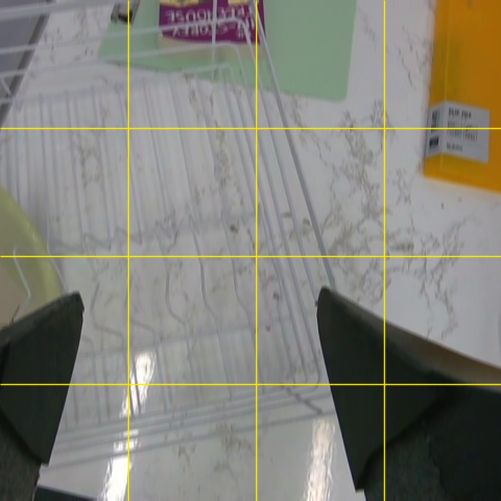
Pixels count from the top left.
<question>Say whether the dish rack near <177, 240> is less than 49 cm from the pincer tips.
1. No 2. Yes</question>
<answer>2.</answer>
